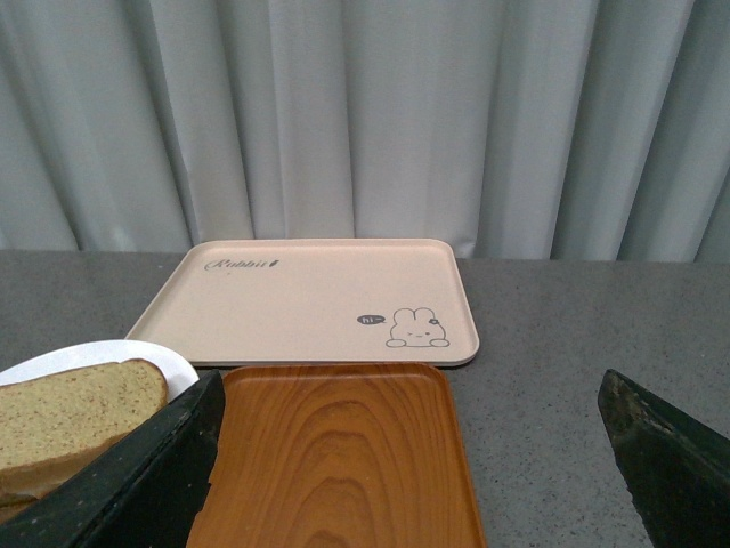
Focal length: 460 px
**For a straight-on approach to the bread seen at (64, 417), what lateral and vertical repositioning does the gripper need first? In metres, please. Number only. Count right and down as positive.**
-0.224, 0.177

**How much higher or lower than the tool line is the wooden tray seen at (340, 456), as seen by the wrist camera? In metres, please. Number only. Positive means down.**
0.239

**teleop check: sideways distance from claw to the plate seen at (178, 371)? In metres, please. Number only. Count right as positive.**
-0.180

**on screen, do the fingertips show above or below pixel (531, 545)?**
above

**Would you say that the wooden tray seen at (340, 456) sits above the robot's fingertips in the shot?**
no

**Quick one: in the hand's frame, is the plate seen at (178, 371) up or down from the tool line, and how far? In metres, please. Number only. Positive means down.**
0.211

